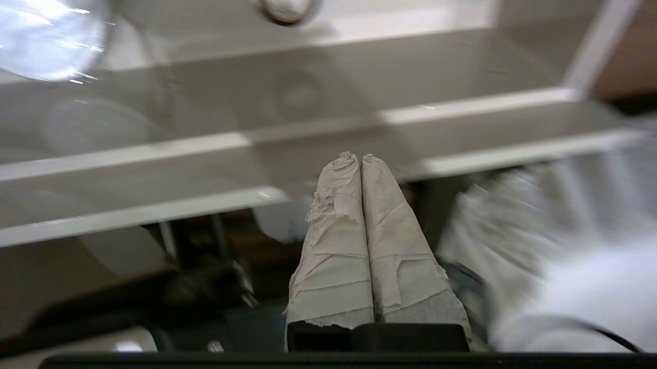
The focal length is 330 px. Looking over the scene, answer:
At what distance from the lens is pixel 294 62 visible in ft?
1.255

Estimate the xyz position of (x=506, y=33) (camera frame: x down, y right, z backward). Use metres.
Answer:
(-0.180, 0.207, -0.390)

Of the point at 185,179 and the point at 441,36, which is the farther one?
the point at 441,36

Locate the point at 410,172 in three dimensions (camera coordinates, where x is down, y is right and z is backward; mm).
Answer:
(-11, 68, -288)

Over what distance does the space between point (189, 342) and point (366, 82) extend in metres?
0.309

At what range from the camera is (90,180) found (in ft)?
0.932

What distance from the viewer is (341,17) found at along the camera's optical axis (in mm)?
386

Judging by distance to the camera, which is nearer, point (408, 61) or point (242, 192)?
point (242, 192)

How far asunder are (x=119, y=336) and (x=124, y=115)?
21.5 cm

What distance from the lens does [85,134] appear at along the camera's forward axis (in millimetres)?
318

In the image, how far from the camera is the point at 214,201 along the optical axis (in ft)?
0.888

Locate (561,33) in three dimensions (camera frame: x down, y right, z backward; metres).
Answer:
(-0.147, 0.221, -0.316)

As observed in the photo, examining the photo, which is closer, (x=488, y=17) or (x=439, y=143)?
(x=439, y=143)

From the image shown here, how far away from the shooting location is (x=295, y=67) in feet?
1.235

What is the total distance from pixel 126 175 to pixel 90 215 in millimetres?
44

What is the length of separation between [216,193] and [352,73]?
0.200m

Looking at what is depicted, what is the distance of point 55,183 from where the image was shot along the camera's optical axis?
0.282 meters

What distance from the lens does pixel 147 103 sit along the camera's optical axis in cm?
34.5

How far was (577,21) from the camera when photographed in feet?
0.978

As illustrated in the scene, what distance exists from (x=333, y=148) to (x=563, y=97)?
24.5 cm

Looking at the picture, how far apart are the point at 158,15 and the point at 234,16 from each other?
0.078 metres
